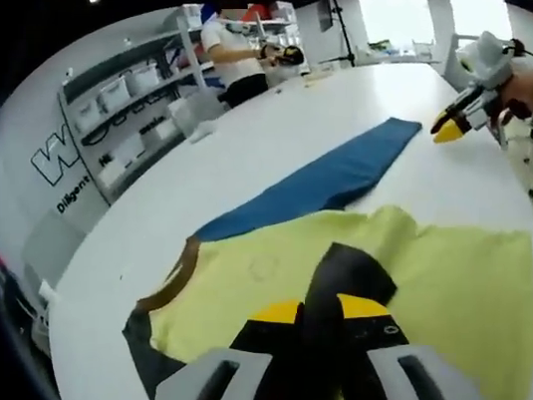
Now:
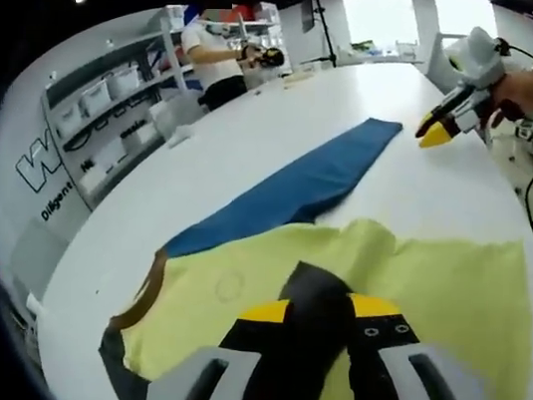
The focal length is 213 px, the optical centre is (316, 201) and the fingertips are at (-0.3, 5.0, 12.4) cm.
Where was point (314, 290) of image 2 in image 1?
[346, 269]
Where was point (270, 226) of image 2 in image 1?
[303, 213]
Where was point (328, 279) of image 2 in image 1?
[359, 258]
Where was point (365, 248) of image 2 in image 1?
[390, 233]
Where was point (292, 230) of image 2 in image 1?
[324, 216]
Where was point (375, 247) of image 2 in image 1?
[399, 232]
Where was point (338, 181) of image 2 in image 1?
[364, 174]
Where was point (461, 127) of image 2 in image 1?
[472, 124]
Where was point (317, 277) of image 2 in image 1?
[349, 257]
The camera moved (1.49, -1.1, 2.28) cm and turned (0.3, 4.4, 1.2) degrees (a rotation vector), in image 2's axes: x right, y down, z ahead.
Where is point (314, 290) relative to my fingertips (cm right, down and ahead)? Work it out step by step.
In image 1: (346, 269)
Lens distortion: too large to triangulate
Depth by eye ≈ 12.4 cm
Right of the camera ≈ -0.2 cm
Down from the camera ≈ 5.6 cm
Offset = (right, down, depth) - fingertips = (-0.2, 5.6, 12.4) - (-0.3, 5.0, 12.4) = (0.1, 0.6, 0.0) cm
Between the fingers? yes
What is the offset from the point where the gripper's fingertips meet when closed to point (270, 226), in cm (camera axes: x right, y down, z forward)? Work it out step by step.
In image 1: (303, 213)
Lens distortion: small
Without the rotation = (303, 213) rotated by (-0.3, -4.4, -1.2) degrees = (287, 215)
Parallax in x = 287 - 270 = 17 px
Pixels from centre = 287 - 316 = -29 px
Depth = (focal length · move right - pixels from centre · move ahead) / parallax = (213 · 1.49 - (-29) · 2.28) / 17 = (317.37 - (-66.12)) / 17 = 383.49 / 17 = 22.6 cm
Right of the camera ≈ -5.0 cm
Down from the camera ≈ 2.8 cm
Offset = (right, down, depth) - fingertips = (-5.0, 2.8, 22.6) - (-0.3, 5.0, 12.4) = (-4.7, -2.2, 10.2) cm
Between the fingers? no
